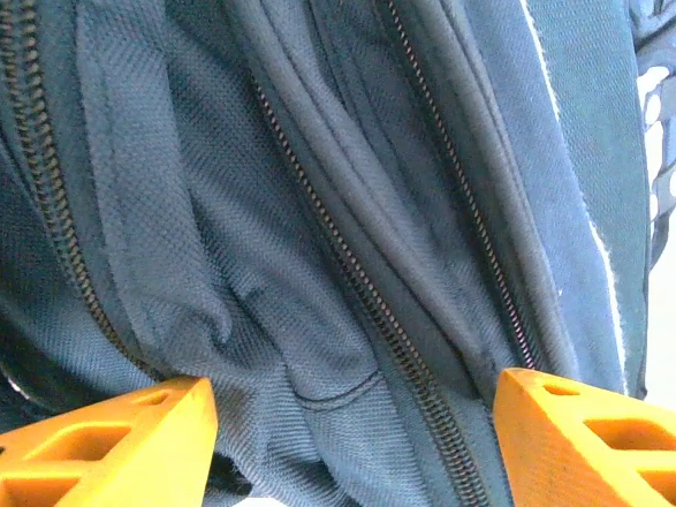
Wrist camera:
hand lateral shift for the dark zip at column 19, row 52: 5 centimetres to the left
